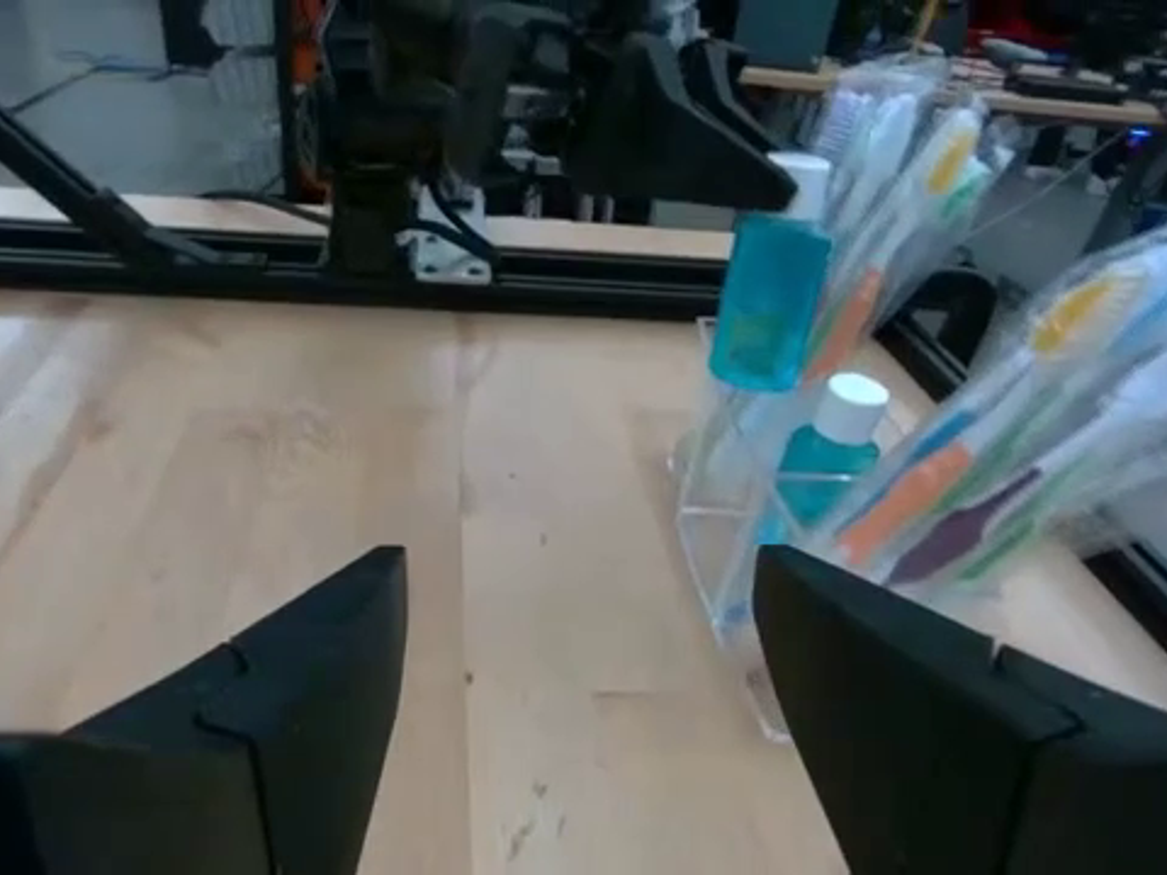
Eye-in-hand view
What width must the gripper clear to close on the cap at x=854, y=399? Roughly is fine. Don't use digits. Two centimetres
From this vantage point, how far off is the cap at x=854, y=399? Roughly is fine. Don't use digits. Twenty-nine centimetres
